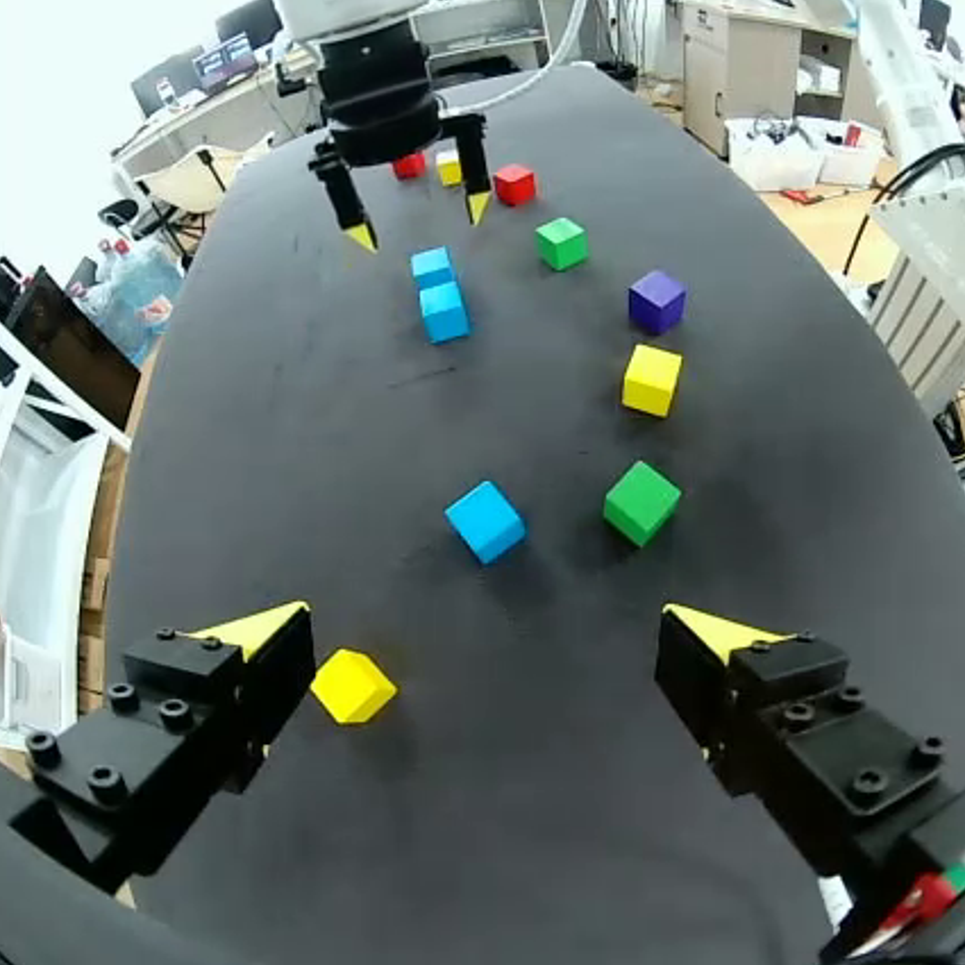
If the blue cube at (x=489, y=523) and the green cube at (x=639, y=505) traded places in a tray, with the green cube at (x=639, y=505) moving to where the blue cube at (x=489, y=523) is, which way in the image would the green cube at (x=639, y=505) move, right or left?
Left.
For someone facing the lens head-on, which arm, left or right, could reach the yellow cube at (x=650, y=382) without crossing their body?
Left.
Does the yellow cube at (x=650, y=382) come before or after the image centre in a left-to-right scan?
After.
If something were placed exactly halfway between the green cube at (x=639, y=505) and the blue cube at (x=489, y=523), would it appear to the right of the green cube at (x=639, y=505)?
No.
